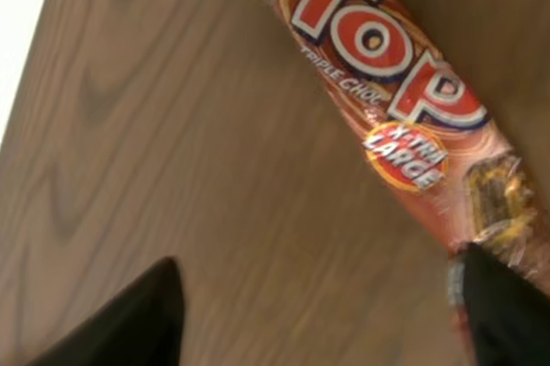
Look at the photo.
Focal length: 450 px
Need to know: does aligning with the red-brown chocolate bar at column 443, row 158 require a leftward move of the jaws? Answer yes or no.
no
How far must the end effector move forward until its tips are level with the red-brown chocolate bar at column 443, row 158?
Around 7.6 centimetres forward.
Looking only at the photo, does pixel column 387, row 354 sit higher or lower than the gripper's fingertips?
Pixel column 387, row 354 is lower in the photo.
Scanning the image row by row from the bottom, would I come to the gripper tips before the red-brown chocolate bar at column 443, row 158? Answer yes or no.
Yes.
